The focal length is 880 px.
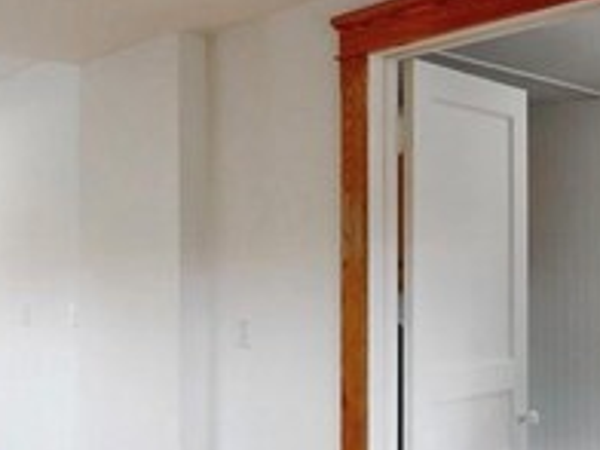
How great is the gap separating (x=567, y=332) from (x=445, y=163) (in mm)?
2288

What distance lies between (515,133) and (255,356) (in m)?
1.19

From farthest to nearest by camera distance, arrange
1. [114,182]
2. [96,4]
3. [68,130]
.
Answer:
[68,130], [114,182], [96,4]

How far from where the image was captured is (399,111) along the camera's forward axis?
284 cm

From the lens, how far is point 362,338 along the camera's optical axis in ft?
8.94

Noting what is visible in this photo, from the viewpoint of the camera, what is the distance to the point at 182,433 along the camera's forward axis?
10.1ft

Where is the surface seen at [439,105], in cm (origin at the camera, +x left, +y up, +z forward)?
(-39, 37, 297)

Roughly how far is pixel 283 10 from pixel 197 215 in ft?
2.43

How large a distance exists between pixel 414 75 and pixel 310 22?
368 millimetres

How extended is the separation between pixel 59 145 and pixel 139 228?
4.07 feet

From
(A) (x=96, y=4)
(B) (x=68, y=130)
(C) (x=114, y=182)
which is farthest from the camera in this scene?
(B) (x=68, y=130)

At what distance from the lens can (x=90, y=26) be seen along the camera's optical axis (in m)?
2.98

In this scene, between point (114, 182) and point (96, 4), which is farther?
point (114, 182)

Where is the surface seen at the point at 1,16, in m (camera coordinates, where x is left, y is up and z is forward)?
(0.97, 0.69, 2.78)

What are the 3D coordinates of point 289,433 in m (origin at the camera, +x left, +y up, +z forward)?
(0.05, -0.68, 2.94)

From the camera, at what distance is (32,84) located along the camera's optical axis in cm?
447

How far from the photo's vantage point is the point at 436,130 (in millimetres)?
2949

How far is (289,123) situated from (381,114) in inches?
13.0

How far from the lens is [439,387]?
9.70 ft

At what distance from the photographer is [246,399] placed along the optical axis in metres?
3.08

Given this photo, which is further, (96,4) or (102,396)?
(102,396)

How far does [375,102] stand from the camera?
2.77 metres
